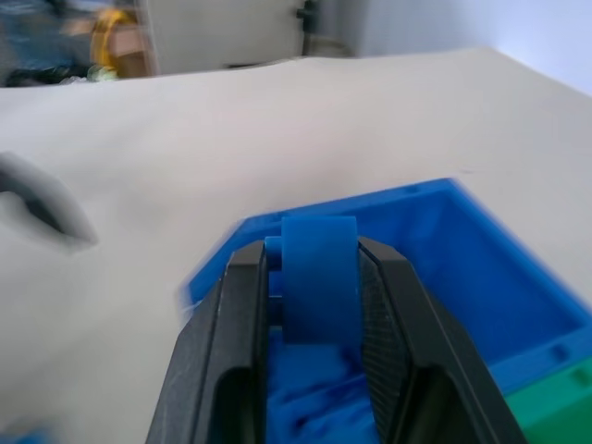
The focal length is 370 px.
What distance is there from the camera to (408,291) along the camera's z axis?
2.71 inches

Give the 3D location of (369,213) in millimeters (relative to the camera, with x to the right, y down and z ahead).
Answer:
(46, -5, 216)

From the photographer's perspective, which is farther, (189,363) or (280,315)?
(280,315)

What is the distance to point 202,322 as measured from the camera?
0.065 meters

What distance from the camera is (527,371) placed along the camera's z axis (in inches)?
5.66

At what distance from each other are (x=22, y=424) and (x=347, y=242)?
0.714 ft

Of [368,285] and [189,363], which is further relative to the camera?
[368,285]

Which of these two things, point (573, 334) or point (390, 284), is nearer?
point (390, 284)

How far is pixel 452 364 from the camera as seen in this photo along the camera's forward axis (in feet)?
0.190

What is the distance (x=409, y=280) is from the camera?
0.235 feet

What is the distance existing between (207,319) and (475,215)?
19.1 centimetres

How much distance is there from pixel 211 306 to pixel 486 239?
7.37 inches

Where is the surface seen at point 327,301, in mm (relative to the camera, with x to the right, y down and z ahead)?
(9, 19, 88)

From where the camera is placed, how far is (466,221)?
0.712 ft

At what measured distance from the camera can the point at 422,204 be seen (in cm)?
23.1

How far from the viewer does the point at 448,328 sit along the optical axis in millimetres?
63

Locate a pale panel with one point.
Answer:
(222,33)

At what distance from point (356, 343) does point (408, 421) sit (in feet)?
0.086
